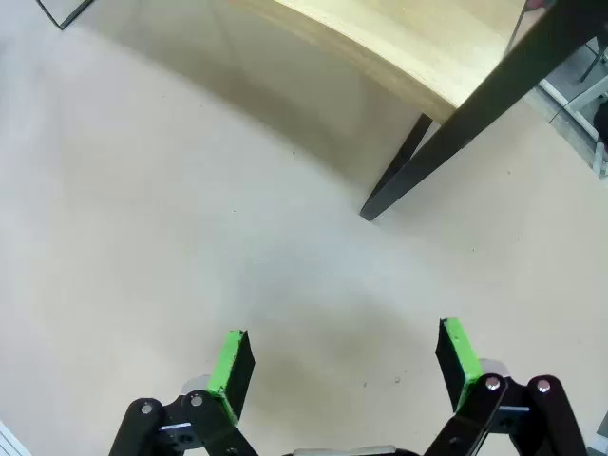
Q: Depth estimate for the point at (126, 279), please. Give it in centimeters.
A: 24.5 cm
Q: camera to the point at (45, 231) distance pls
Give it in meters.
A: 0.251 m
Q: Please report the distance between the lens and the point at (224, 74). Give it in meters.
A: 0.270 m
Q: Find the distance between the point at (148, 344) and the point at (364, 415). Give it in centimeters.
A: 16.9 cm
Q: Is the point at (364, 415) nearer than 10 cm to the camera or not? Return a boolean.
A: False
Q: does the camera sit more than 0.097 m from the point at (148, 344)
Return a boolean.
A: True
